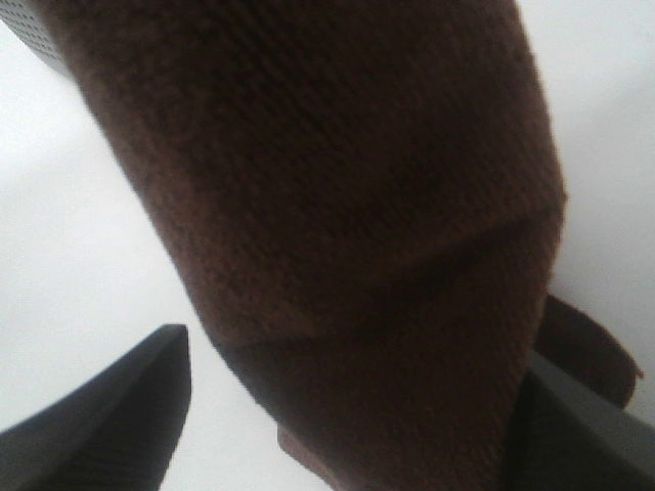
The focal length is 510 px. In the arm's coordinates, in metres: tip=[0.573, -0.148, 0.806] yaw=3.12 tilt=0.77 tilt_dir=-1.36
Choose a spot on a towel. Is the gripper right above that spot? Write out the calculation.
Towel: at (338, 205)
Going straight down, the gripper lands at: (328, 360)
Offset right in the image ≈ 0.011 m
Offset up in the image ≈ 0.015 m
Image right, in the arm's axes = (cos(yaw), sin(yaw)) = (cos(3.12), sin(3.12)) = (-1.000, 0.022)
Image up, in the arm's axes = (-sin(yaw), cos(yaw)) = (-0.022, -1.000)
Move = offset right × image right + offset up × image up = 0.011 × (-1.000, 0.022) + 0.015 × (-0.022, -1.000) = (-0.011, -0.015) m
Target = tip + move = (0.573, -0.148) + (-0.011, -0.015) = (0.562, -0.163) m
Length of the move = √((-0.011)² + (-0.015)²) = 0.019 m
Lined up (within 0.02 m)? 0.019 < 0.02, so yes
